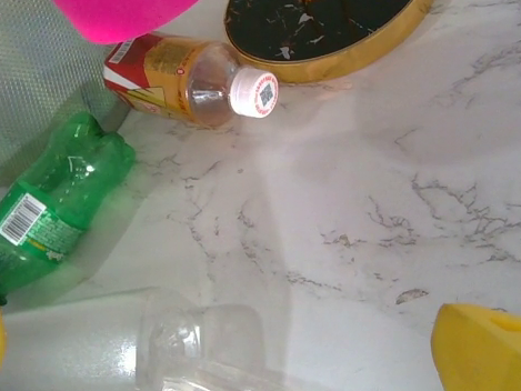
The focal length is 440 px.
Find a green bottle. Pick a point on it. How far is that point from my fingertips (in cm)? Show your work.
Where the fingertips would meet: pixel (218, 325), depth ≈ 9.3 cm
Green bottle: pixel (49, 208), depth ≈ 29.0 cm
Forward = object depth − fingertip depth = 29.0 − 9.3 = 19.7 cm
Right of the fingertips ≈ -11.1 cm
Down from the fingertips ≈ -0.2 cm
Straight-line distance = √(forward² + right² + down²) = √(19.7² + (-11.1)² + (-0.2)²) = 22.6 cm
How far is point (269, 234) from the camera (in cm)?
25.6
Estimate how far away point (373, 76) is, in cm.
27.7
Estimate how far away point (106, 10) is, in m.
0.151
